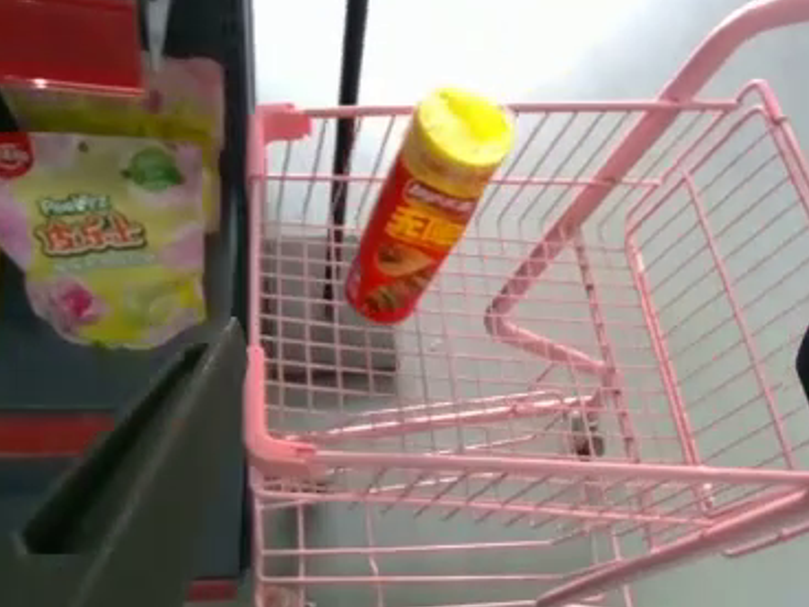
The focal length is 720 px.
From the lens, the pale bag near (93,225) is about 22 inches away.
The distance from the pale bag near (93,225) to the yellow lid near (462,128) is 12 inches.
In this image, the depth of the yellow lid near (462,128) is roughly 19 inches.
